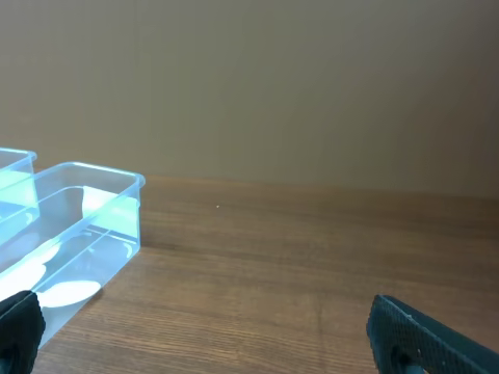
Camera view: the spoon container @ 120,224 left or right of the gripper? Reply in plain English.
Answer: With respect to the fingers, the spoon container @ 120,224 is located on the left.
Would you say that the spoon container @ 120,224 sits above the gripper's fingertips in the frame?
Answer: Yes.
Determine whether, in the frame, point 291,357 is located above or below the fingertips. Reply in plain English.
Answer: In the frame, point 291,357 is below the fingertips.
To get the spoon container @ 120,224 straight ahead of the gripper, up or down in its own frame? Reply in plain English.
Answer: In the gripper frame, pointing straight at the spoon container @ 120,224 requires the gripper to move down.
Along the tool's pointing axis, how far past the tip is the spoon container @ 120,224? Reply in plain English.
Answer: Moving straight along its axis, the tool tip reaches the level of the spoon container @ 120,224 after 0.264 m.
